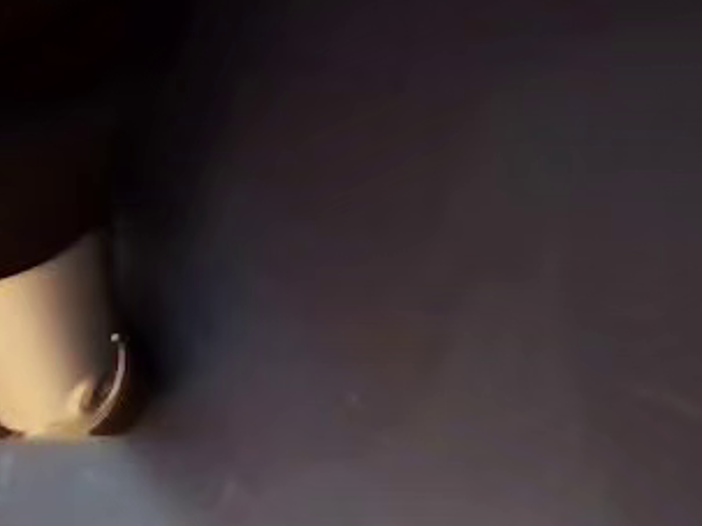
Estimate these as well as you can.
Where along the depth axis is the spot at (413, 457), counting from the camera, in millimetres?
Estimated at 77 mm.
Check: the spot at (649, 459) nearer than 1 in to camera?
No.
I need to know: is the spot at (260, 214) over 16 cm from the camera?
No.
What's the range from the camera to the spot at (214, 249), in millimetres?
Estimated at 77 mm.
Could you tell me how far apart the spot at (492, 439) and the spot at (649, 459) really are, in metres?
I'd say 0.013 m.
